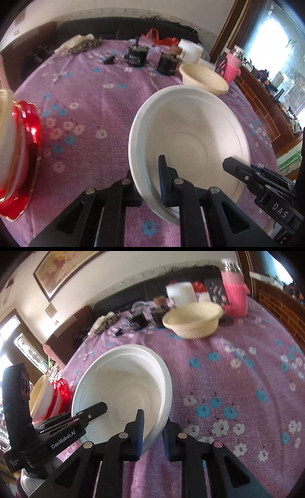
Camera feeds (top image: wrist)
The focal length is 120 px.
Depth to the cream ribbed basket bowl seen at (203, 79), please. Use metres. 0.321 metres
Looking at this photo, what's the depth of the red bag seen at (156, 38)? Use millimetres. 803 millimetres
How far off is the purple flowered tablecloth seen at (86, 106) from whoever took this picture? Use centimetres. 19.1 centimetres
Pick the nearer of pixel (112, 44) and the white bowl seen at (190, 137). the white bowl seen at (190, 137)
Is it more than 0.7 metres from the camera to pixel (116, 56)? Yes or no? no
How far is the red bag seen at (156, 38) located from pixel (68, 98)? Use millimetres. 965 millimetres
